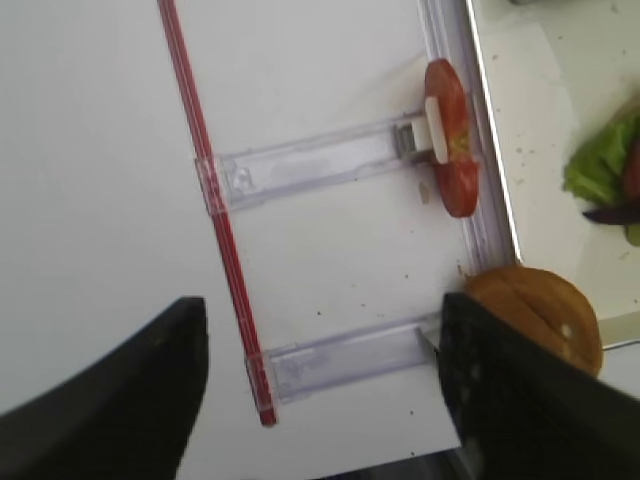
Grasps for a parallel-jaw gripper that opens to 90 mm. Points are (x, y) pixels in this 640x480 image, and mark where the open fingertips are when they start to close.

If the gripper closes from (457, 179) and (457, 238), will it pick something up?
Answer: No

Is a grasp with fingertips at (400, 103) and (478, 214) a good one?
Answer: Yes

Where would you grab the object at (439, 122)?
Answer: [[394, 156], [476, 131]]

